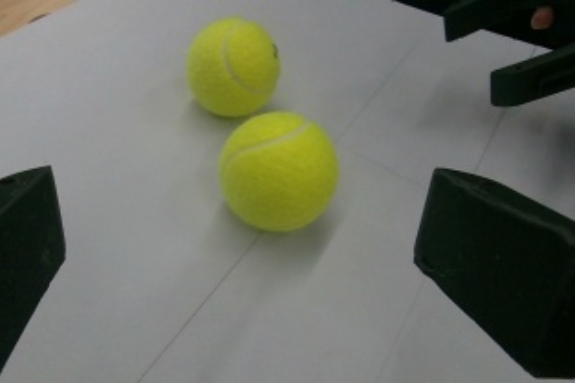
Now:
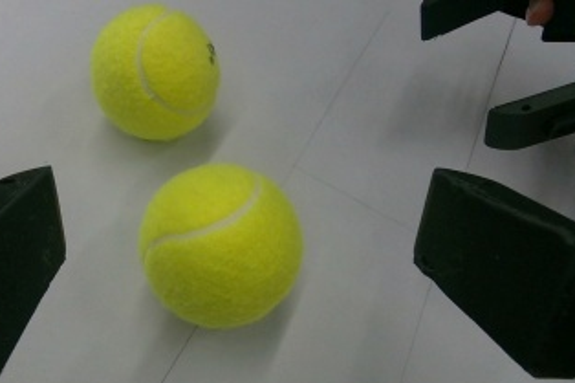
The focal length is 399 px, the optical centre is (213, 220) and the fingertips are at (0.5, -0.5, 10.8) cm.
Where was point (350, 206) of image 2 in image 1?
[381, 171]
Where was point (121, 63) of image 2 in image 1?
[211, 52]
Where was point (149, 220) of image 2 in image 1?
[229, 145]
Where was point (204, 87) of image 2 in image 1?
[269, 73]
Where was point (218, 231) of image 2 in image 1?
[279, 143]
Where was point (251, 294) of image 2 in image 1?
[300, 188]
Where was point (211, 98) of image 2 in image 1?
[274, 82]
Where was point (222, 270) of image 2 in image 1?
[280, 168]
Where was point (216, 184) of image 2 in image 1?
[279, 117]
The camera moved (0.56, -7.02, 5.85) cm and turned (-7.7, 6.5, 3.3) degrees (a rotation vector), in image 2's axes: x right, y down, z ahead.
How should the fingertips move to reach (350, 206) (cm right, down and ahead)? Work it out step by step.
Same point in image 1: (381, 171)
Lens distortion: small
Corrected for the turn = (381, 171) rotated by (7.7, -6.5, -3.3) degrees = (329, 110)
Disparity in y = 110 − 206 = -96 px
Pixels from centre = 110 − 220 = -110 px
Depth = (focal length × move down − pixels from centre × move ahead) / disparity = (399 × (-7.02) − (-110) × 5.85) / (-96) = (-2800.98 − (-643.5)) / (-96) = -2157.48 / (-96) = 22.5 cm
Right of the camera = (x − centre x) × depth / focal length = (350 − 213) × 22.5 / 399 = 7.7 cm
Down from the camera = (y − centre y) × depth / focal length = (206 − 220) × 22.5 / 399 = -0.8 cm
Offset = (right, down, depth) − fingertips = (7.7, -0.8, 22.5) − (0.5, -0.5, 10.8) = (7.2, -0.3, 11.7) cm
If I closed now, would that point be between the fingertips? no
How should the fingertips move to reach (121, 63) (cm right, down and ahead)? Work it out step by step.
Same point in image 1: (211, 52)
Lens distortion: small
Corrected for the turn = (211, 52) rotated by (7.7, -6.5, -3.3) degrees = (152, -15)
Disparity in y = -15 − 63 = -78 px
Pixels from centre = -15 − 220 = -235 px
Depth = (focal length × move down − pixels from centre × move ahead) / disparity = (399 × (-7.02) − (-235) × 5.85) / (-78) = (-2800.98 − (-1374.75)) / (-78) = -1426.23 / (-78) = 18.3 cm
Right of the camera = (x − centre x) × depth / focal length = (121 − 213) × 18.3 / 399 = -4.2 cm
Down from the camera = (y − centre y) × depth / focal length = (63 − 220) × 18.3 / 399 = -7.2 cm
Offset = (right, down, depth) − fingertips = (-4.2, -7.2, 18.3) − (0.5, -0.5, 10.8) = (-4.7, -6.7, 7.5) cm
If I closed now, would that point be between the fingertips? no
